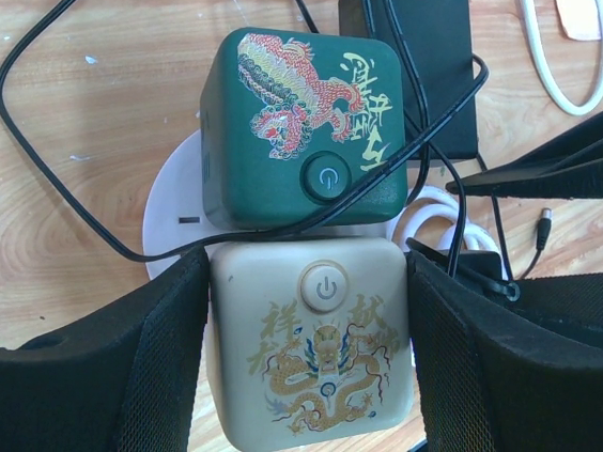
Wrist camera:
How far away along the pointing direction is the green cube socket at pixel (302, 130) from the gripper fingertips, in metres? 0.015 metres forward.
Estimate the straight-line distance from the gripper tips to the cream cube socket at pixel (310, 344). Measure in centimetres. 3.4 centimetres.
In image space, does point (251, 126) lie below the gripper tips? No.
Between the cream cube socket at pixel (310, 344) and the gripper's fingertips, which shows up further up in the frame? The gripper's fingertips.
